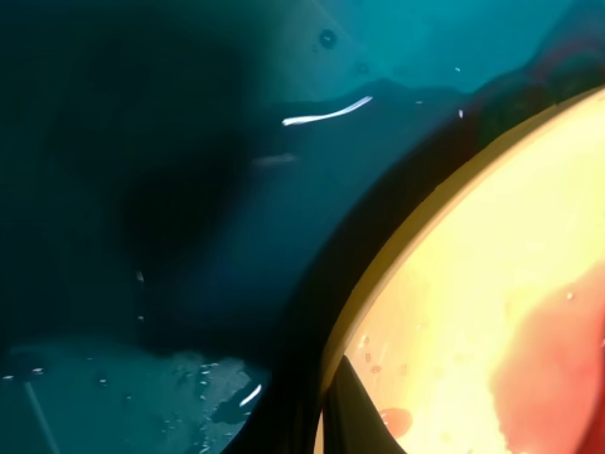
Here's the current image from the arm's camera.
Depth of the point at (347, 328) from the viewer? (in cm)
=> Around 9.5 centimetres
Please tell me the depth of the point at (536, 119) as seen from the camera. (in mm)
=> Around 91 millimetres
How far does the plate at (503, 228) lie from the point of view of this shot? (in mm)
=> Around 97 millimetres
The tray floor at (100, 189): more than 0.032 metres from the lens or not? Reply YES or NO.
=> YES
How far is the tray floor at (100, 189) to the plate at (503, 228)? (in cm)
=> Around 8.8 centimetres
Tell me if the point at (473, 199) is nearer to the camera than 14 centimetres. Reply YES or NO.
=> YES
